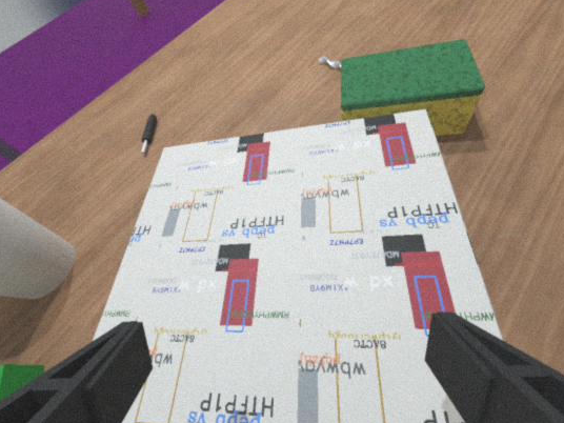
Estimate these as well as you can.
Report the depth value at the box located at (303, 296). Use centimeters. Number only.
13.4

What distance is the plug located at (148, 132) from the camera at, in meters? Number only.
0.291

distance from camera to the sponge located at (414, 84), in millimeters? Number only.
189

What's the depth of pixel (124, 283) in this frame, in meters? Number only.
0.163

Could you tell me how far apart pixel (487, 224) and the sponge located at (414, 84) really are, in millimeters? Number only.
107

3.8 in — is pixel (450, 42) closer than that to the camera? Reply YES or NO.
NO.

